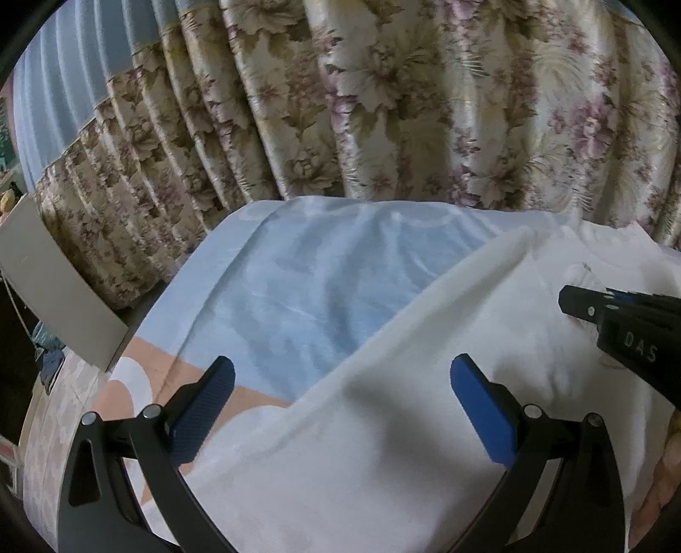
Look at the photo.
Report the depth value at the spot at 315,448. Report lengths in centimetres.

13.1

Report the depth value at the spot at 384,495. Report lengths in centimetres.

10.4

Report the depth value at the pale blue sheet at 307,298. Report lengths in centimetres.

21.1

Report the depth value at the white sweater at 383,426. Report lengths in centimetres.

13.6

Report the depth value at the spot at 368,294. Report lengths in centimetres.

20.5

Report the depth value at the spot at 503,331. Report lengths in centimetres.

16.0

